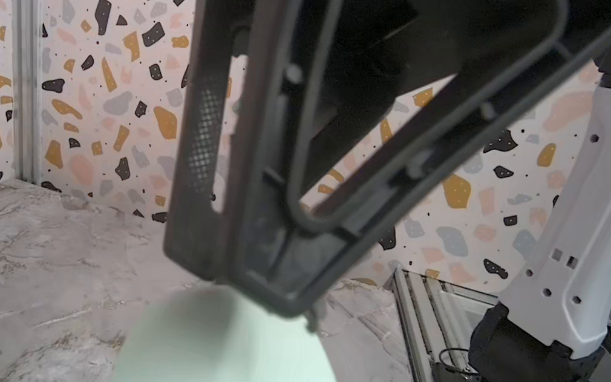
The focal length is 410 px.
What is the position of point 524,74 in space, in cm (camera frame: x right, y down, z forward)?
(3.7, -1.9, 8.1)

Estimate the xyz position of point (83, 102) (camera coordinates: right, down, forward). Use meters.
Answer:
(-0.424, -0.156, 0.697)

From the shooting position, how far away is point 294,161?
6.5cm

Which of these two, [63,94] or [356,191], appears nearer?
[356,191]

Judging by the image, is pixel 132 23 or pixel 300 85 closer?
pixel 300 85

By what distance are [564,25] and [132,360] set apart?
3.75 inches

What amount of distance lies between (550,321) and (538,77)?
354 mm

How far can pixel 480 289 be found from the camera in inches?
30.52

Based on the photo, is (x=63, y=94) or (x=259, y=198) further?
(x=63, y=94)

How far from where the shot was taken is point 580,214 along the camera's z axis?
360 millimetres

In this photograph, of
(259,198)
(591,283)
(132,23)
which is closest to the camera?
(259,198)

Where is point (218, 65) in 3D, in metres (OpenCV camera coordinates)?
(-0.024, -0.031, 0.103)

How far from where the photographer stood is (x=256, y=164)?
6.2 centimetres

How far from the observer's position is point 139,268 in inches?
21.59

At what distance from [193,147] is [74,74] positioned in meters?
0.736

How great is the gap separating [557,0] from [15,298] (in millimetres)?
542

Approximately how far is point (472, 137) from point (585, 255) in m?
0.338

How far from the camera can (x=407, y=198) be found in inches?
2.93

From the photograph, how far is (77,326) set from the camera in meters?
0.422

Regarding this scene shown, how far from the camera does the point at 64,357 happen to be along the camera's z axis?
383mm

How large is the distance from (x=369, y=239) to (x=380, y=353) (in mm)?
514

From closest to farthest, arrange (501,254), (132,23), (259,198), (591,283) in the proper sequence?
(259,198)
(591,283)
(132,23)
(501,254)

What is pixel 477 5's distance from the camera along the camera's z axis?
8.1cm
